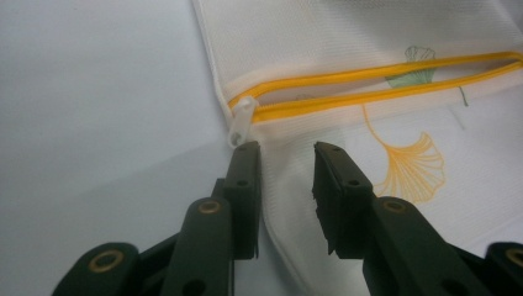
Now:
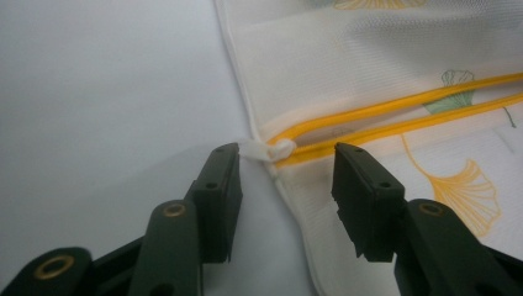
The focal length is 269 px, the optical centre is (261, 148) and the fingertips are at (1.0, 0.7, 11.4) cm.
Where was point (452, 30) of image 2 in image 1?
[415, 4]
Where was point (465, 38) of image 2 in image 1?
[429, 16]
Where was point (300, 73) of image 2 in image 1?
[267, 37]
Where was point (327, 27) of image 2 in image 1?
out of view
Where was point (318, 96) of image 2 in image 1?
[284, 61]
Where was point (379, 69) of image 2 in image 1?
[345, 39]
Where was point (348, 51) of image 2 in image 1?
[316, 14]
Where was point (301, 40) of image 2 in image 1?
[270, 4]
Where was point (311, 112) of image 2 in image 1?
[276, 76]
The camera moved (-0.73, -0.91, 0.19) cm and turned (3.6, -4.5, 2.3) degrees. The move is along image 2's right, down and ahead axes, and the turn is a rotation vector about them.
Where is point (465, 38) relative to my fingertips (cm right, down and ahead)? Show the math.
Match in image 1: (429, 16)
Lens distortion: small
Without the rotation = (429, 16) rotated by (-3.6, 4.5, -2.3) degrees = (449, 23)
Shift in x = 449 - 465 = -16 px
Pixels from centre = 449 - 261 = 188 px
Depth = (focal length · move right - pixels from centre · move ahead) / shift = (269 · (-0.73) - 188 · 0.19) / (-16) = (-196.37 - 35.72) / (-16) = -232.09 / (-16) = 14.5 cm
Right of the camera = (x - centre x) · depth / focal length = (465 - 261) · 14.5 / 269 = 11.0 cm
Down from the camera = (y - centre y) · depth / focal length = (38 - 148) · 14.5 / 269 = -5.9 cm
Offset = (right, down, depth) - fingertips = (11.0, -5.9, 14.5) - (1.0, 0.7, 11.4) = (10.0, -6.6, 3.1) cm
Is that point where the fingertips would close? no
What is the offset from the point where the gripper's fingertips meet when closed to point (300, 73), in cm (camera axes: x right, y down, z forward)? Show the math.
Match in image 1: (267, 37)
Lens distortion: small
Without the rotation = (267, 37) rotated by (-3.6, 4.5, -2.3) degrees = (284, 55)
Shift in y = 55 - 73 = -18 px
Pixels from centre = 55 - 148 = -93 px
Depth = (focal length · move down - pixels from centre · move ahead) / shift = (269 · (-0.91) - (-93) · 0.19) / (-18) = (-244.79 - (-17.67)) / (-18) = -227.12 / (-18) = 12.6 cm
Right of the camera = (x - centre x) · depth / focal length = (300 - 261) · 12.6 / 269 = 1.8 cm
Down from the camera = (y - centre y) · depth / focal length = (73 - 148) · 12.6 / 269 = -3.5 cm
Offset = (right, down, depth) - fingertips = (1.8, -3.5, 12.6) - (1.0, 0.7, 11.4) = (0.8, -4.2, 1.2) cm
Is that point where the fingertips would close? no
